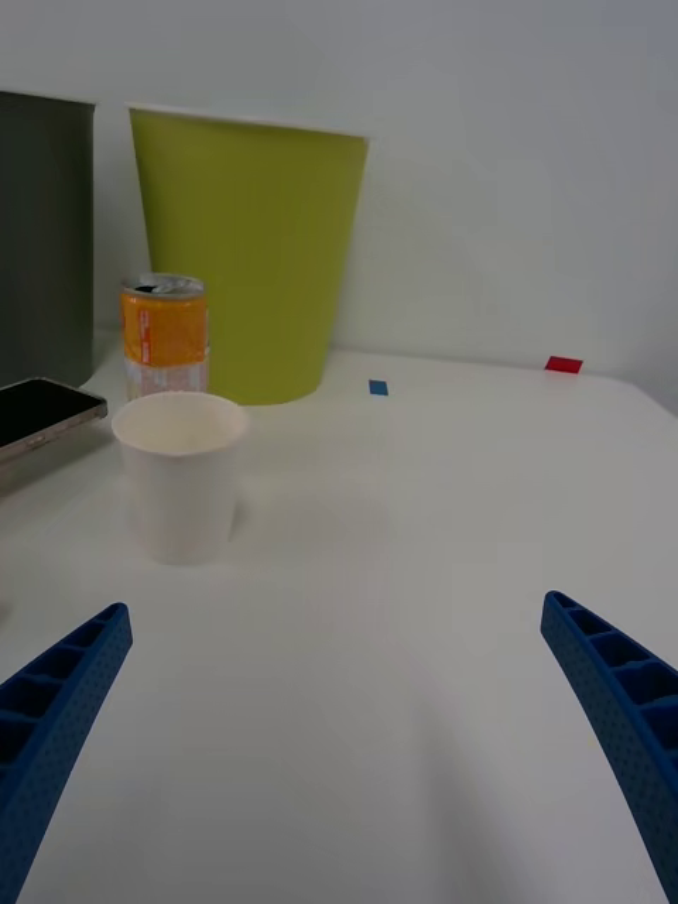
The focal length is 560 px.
- Measure the white paper cup @ (182, 466) to the black phone @ (34, 413), straight line. Reply in plain English.
- From the white paper cup @ (182, 466) to the black phone @ (34, 413) it is 6.3 in.
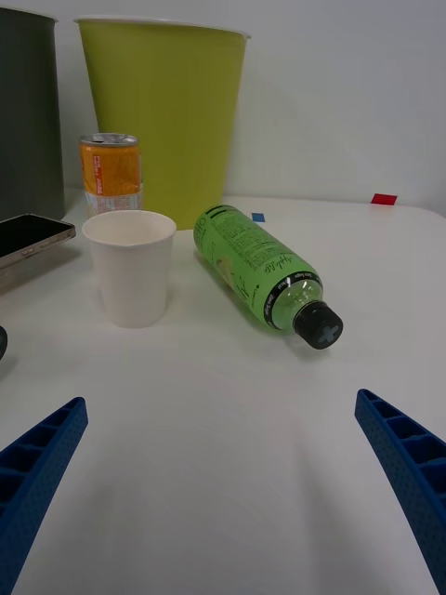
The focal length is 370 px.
- Measure the black phone @ (19, 238) to the white paper cup @ (132, 261), straight line. Reply in plain English.
- From the black phone @ (19, 238) to the white paper cup @ (132, 261) it is 6.2 in.
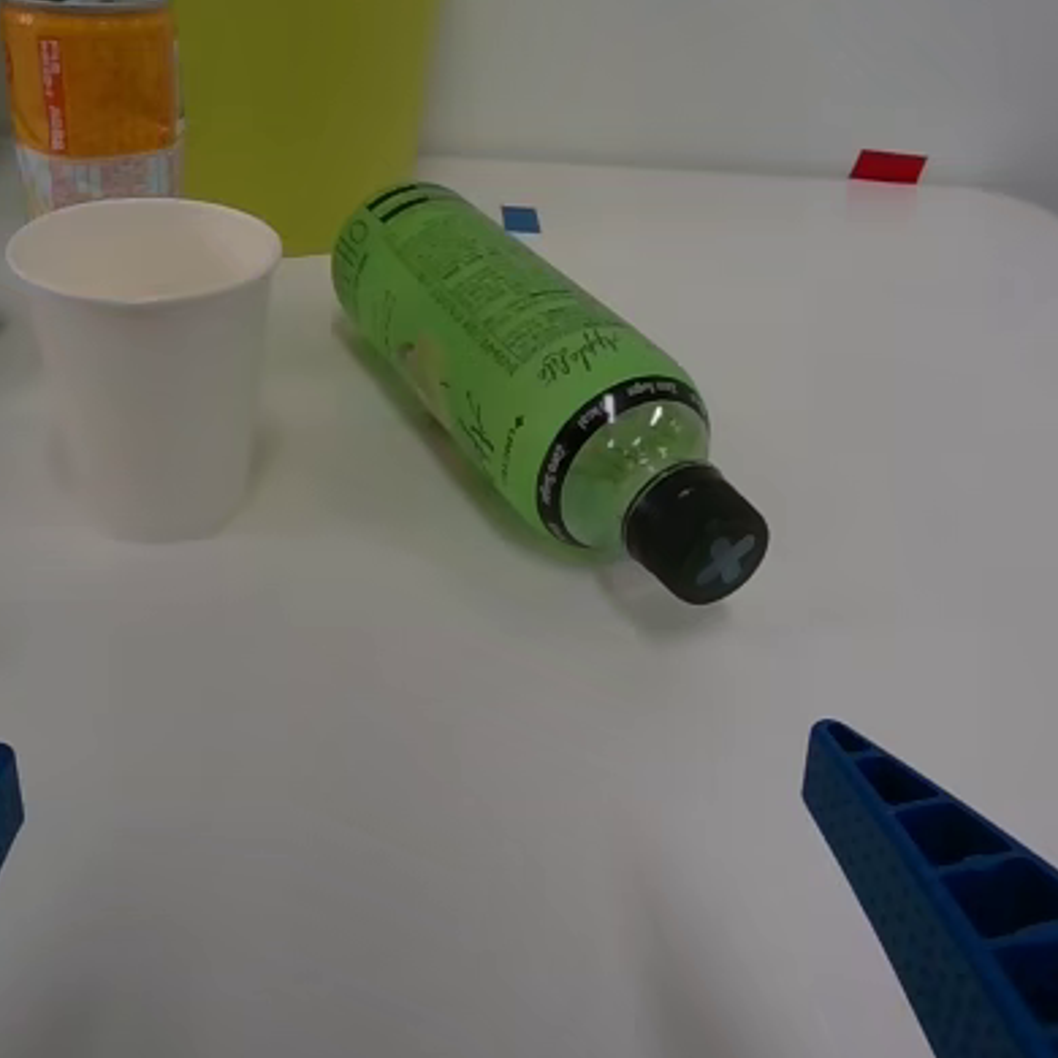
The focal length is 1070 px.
- Measure the green label @ (492, 340) to the green bottle @ (568, 413), straight line. Reply in plain English.
- From the green label @ (492, 340) to the green bottle @ (568, 413) it is 1.6 in.
